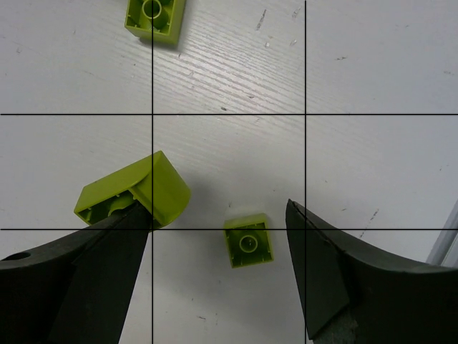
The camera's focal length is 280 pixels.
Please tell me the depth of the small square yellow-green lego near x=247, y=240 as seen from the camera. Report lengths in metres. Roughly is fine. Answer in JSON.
{"value_m": 0.21}

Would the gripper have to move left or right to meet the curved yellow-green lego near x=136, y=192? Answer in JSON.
{"value": "left"}

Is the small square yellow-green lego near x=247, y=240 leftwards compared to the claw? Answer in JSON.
{"value": false}

